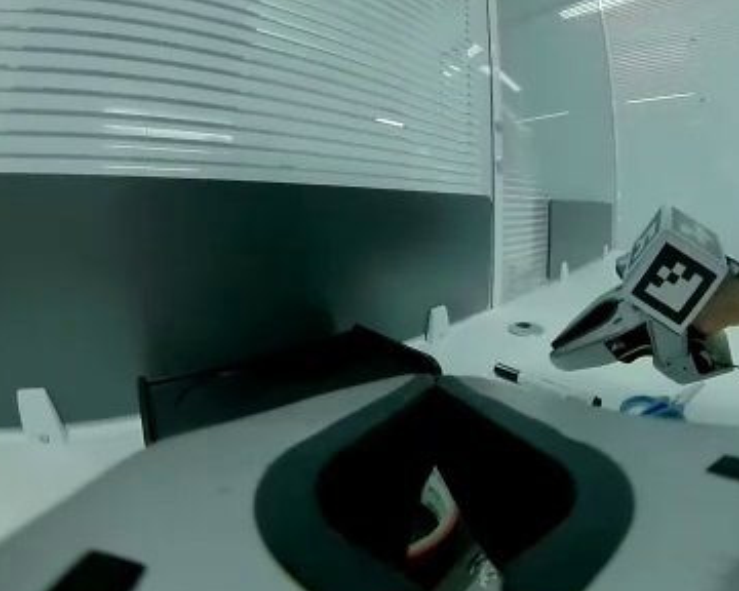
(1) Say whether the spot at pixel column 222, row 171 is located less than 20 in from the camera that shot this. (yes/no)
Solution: yes
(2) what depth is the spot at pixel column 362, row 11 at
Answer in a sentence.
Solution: I'd say 14.1 in.
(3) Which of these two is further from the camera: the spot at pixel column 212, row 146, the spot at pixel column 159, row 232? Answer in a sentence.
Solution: It's the spot at pixel column 212, row 146.
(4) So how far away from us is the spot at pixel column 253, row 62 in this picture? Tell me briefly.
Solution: Estimated at 12.3 in.
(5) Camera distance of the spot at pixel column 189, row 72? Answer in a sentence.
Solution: I'd estimate 11.0 in.
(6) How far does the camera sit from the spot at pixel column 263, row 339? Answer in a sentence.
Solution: That's 14.4 in.
